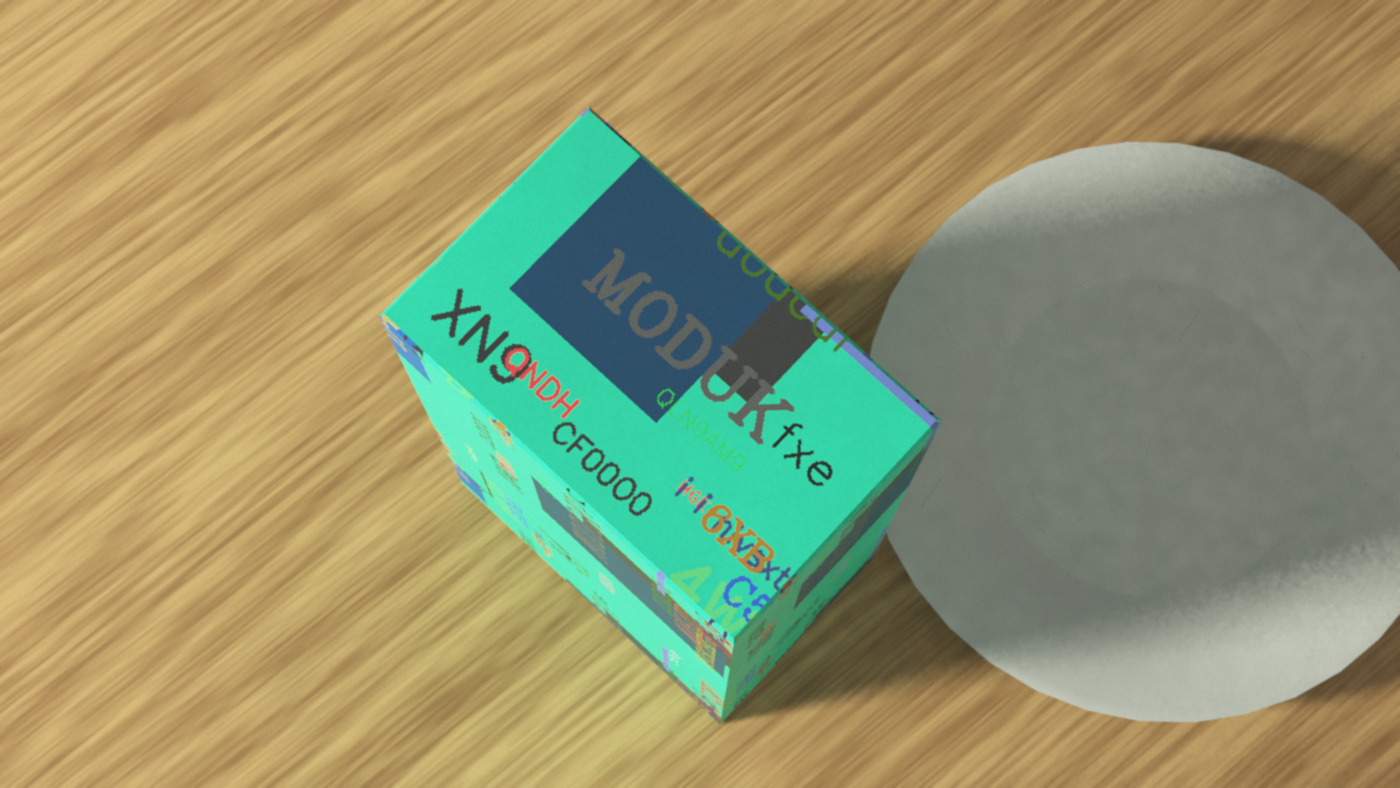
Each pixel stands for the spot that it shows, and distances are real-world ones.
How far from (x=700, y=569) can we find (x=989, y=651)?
167 mm

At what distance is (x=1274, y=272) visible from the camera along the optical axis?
60.3 centimetres

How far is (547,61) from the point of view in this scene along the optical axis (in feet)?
2.054

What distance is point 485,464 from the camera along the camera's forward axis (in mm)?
509

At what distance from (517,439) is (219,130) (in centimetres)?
23.0

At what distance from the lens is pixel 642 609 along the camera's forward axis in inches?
19.65

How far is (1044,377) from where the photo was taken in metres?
0.602

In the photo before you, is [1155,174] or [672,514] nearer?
[672,514]

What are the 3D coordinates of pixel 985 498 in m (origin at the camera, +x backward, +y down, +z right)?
(-0.592, 0.027, 0.075)

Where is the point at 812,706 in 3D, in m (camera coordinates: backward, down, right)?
(-0.586, 0.081, 0.029)

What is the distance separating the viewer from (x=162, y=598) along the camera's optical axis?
591 millimetres

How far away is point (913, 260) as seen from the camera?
594mm

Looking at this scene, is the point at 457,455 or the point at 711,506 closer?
the point at 711,506

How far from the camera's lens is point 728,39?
62.8cm

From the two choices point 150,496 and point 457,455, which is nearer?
point 457,455

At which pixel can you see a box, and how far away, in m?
(658, 411), 0.431 m

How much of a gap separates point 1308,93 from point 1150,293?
76 mm

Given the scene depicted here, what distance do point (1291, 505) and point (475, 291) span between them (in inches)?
10.20
